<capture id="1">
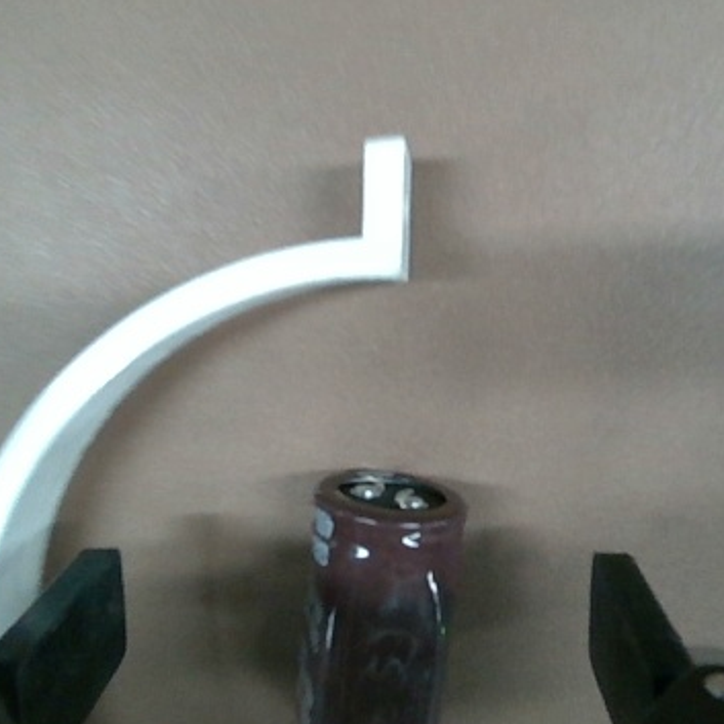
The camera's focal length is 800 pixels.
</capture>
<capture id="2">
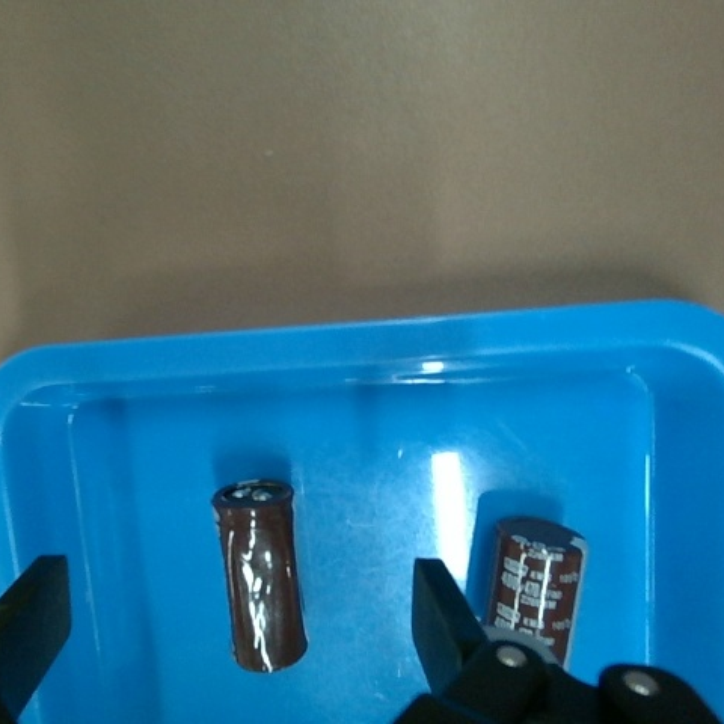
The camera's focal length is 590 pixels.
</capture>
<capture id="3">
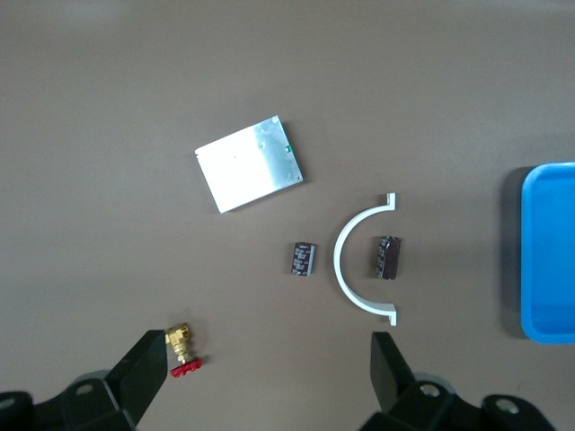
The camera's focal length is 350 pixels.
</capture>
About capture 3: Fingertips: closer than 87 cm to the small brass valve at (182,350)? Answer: yes
